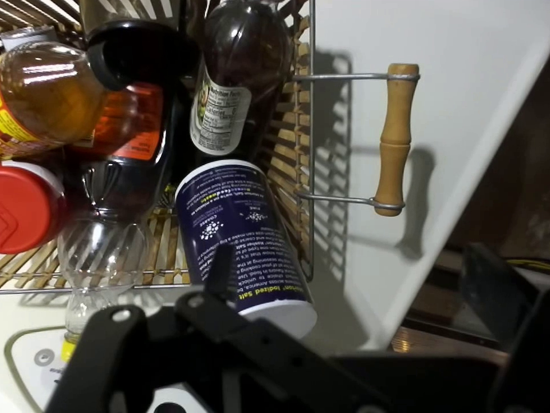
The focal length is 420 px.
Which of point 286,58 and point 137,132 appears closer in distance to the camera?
point 286,58

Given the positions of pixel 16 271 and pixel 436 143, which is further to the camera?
pixel 436 143

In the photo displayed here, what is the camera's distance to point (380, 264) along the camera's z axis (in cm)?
48.0

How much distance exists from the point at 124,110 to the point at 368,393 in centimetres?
28.3

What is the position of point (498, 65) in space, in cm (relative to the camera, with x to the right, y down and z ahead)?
(21.0, -13.2, 39.8)

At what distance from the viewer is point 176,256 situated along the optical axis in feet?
1.300

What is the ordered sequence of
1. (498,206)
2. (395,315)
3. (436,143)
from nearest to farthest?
(436,143), (395,315), (498,206)

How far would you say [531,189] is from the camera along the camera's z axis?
4.600 ft

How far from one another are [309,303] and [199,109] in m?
0.156

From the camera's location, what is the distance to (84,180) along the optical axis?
1.065ft

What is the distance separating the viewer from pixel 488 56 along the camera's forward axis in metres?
0.396

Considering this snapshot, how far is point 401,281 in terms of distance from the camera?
48.6 cm

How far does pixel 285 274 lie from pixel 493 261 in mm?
159

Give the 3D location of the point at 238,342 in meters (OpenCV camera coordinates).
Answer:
(-0.008, 0.030, 0.092)

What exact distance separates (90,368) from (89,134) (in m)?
0.248

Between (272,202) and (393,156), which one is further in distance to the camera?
(272,202)

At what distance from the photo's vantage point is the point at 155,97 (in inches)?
12.07

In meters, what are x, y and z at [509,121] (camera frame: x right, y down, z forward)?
(0.230, -0.084, 0.415)

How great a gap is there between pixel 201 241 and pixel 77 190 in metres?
0.115

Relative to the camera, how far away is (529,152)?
1.355 m

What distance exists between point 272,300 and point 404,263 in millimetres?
258

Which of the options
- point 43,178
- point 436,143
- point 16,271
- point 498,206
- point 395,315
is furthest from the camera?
point 498,206

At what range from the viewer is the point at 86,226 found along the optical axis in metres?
0.338
